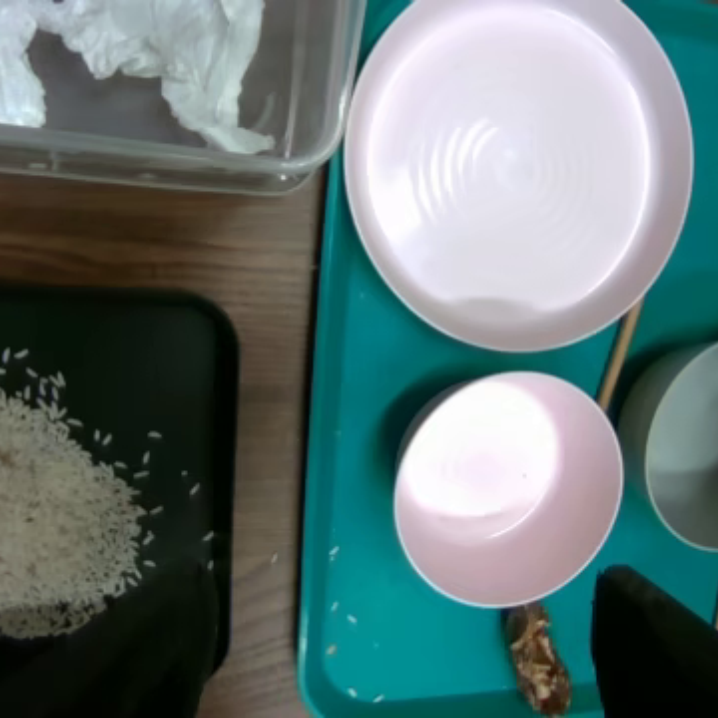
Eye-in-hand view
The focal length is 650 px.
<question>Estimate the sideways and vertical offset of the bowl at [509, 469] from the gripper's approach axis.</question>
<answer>Right 57 mm / down 140 mm.</answer>
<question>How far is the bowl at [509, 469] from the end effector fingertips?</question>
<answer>272 mm.</answer>
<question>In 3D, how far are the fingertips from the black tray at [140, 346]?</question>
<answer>250 mm.</answer>
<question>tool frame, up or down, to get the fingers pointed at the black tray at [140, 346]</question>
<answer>Down.</answer>
